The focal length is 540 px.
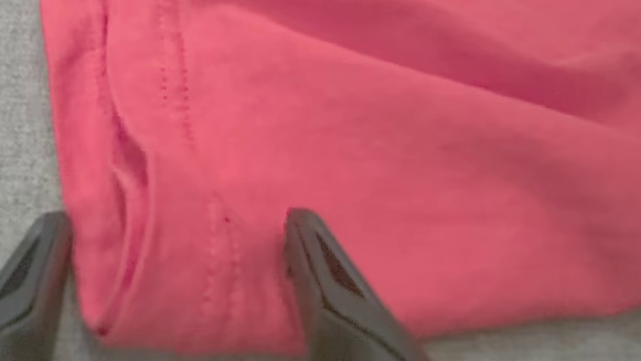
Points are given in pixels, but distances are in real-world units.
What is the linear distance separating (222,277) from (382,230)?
0.037 meters

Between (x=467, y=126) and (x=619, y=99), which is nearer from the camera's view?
(x=467, y=126)

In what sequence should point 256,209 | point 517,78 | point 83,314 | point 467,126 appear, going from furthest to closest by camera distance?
point 517,78, point 467,126, point 256,209, point 83,314

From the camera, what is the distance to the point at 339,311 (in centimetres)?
8.3

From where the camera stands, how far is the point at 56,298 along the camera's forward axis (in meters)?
0.079

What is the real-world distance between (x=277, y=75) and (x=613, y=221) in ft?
0.246

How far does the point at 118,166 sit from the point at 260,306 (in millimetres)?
38

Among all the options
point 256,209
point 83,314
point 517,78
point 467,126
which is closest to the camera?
point 83,314

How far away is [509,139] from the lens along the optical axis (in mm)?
127

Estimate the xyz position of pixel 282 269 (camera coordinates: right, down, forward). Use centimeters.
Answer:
(-0.7, 1.7, 10.2)

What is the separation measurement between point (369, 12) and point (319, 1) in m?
0.013

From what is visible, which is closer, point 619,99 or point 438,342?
point 438,342

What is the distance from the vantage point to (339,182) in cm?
11.6

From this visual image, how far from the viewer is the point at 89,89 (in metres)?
0.112

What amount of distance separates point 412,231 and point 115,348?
6.2 centimetres

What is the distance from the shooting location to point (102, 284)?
89 mm

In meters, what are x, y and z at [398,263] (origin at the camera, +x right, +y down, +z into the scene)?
(0.014, 0.016, 0.111)

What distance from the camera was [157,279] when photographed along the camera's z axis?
87 mm

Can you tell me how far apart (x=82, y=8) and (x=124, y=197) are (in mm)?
59

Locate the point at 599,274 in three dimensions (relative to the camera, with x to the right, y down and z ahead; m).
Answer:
(0.055, 0.019, 0.125)

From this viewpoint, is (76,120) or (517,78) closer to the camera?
(76,120)

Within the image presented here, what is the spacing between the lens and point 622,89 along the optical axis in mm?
163

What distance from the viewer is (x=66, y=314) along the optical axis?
8.6 centimetres
